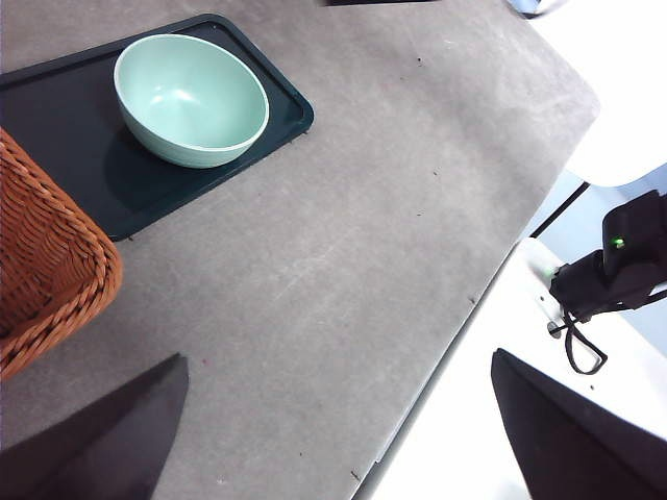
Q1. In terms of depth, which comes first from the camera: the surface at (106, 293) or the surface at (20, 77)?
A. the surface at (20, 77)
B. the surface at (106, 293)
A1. B

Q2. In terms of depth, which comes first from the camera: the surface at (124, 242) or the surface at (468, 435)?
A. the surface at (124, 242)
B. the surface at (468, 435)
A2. A

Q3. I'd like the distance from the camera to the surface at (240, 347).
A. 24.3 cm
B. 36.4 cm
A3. B

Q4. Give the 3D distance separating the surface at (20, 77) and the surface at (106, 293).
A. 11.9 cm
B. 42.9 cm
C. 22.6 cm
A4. C

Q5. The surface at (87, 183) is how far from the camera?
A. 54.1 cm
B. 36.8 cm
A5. B

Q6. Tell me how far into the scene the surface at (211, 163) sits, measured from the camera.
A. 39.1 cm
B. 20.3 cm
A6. A

